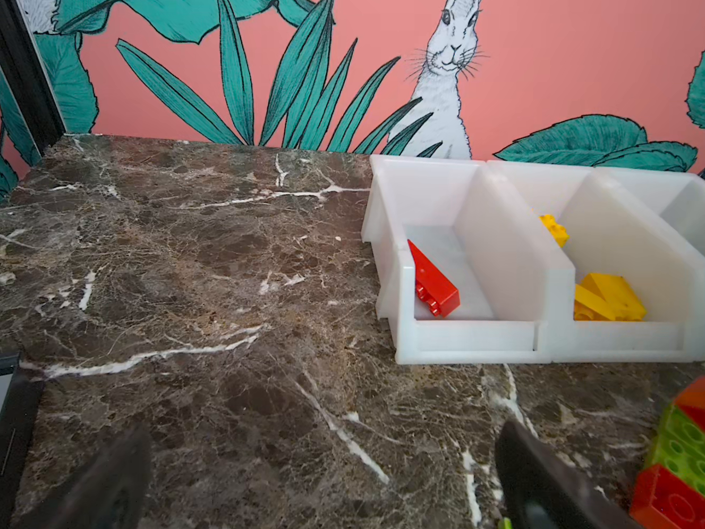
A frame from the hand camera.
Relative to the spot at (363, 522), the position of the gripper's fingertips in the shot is higher.
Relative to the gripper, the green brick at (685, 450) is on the right.
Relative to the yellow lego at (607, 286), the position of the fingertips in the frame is lower.
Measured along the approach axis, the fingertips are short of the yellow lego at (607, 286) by 20 cm.
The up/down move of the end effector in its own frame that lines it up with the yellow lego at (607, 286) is 9 cm down.
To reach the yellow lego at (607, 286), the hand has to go right.
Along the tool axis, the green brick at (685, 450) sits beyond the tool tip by 9 cm.
